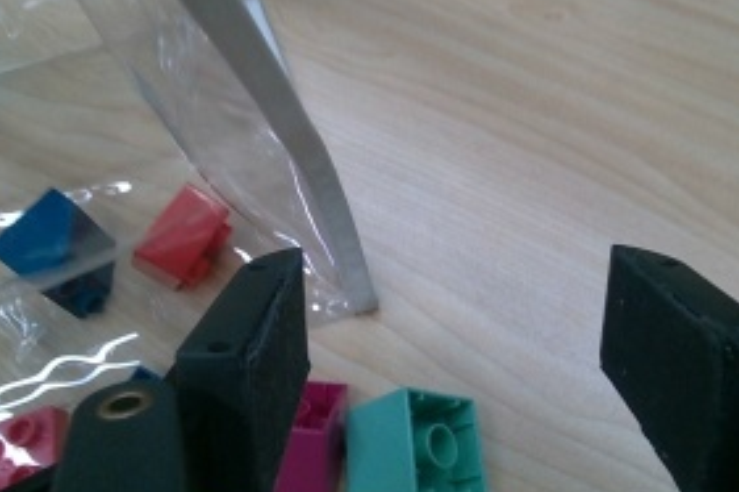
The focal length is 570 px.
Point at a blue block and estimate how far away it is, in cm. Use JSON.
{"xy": [53, 238], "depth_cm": 20.2}
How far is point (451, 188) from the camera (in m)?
0.24
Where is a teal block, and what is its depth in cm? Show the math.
Pixel: (414, 440)
Endpoints: (349, 454), (479, 442)
Apparent size = sqrt((479 - 349)**2 + (454 - 442)**2) = 131 px
Physical size ~ 4.1 cm
Depth = focal length * physical size / apparent size = 570 * 4.1 / 131 = 17.8 cm
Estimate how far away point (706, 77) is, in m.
0.26
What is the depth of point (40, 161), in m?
0.26
